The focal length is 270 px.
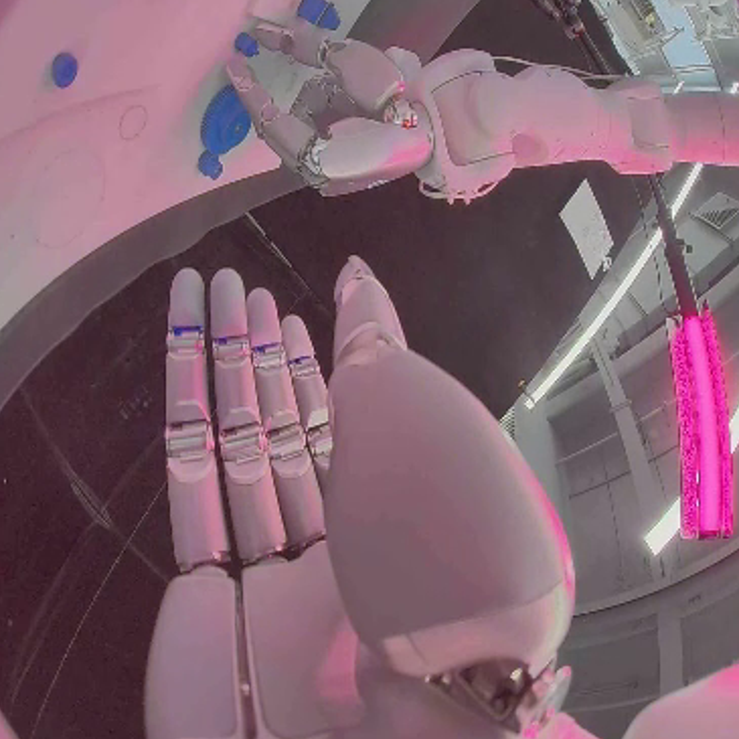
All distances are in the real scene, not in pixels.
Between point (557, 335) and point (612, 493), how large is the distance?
1809 millimetres

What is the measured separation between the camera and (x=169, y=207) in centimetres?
22.1

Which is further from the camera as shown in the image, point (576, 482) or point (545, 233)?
point (576, 482)

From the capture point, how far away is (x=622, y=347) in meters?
2.298

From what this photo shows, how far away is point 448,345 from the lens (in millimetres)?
1080

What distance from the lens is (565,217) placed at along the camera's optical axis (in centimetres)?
87.6

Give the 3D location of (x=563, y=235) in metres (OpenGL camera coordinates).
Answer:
(0.800, 0.448, -0.900)

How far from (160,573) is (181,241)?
0.667 meters

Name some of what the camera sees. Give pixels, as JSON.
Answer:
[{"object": "bright pink tube", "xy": [699, 422]}]

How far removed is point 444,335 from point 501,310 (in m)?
0.254

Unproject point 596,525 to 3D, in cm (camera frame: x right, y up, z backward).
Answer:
(196.6, -110.0, -171.7)

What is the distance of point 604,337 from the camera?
7.284ft

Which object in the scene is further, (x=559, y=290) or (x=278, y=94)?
(x=559, y=290)

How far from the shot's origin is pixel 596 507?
1801 millimetres

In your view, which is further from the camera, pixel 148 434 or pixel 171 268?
pixel 171 268

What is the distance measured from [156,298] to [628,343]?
12.904ft

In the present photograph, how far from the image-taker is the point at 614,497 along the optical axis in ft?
5.554

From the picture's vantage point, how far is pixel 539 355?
1.051m
